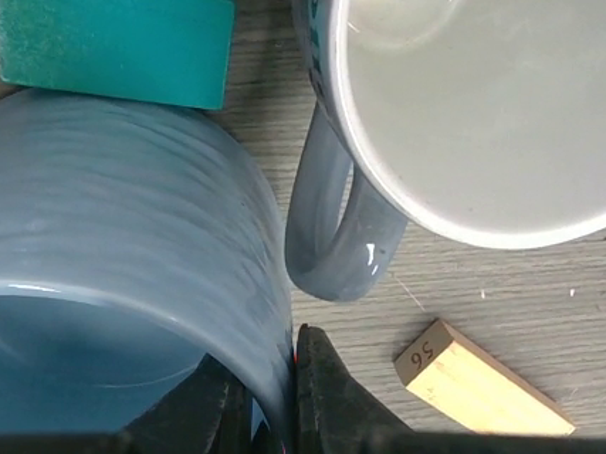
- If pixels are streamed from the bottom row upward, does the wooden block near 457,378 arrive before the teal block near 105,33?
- yes
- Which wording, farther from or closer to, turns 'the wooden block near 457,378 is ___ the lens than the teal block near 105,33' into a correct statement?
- farther from
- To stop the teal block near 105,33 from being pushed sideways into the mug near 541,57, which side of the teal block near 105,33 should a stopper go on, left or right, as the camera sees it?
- right
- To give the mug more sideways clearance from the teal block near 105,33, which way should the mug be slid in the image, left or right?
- right
